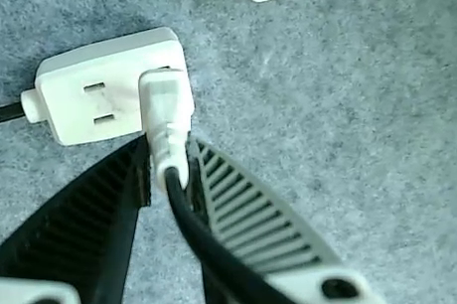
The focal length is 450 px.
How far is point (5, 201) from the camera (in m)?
0.180
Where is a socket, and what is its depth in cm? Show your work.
Pixel: (88, 97)
Edge pixels: (95, 43), (114, 137)
Apparent span = sqrt((114 - 95)^2 + (137 - 43)^2) = 96 px
Actual span: about 3.3 cm
Distance from the camera = focal length * actual span / apparent span = 450 * 3.3 / 96 = 15.5 cm
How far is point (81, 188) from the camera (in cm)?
10.7
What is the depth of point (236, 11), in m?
0.169
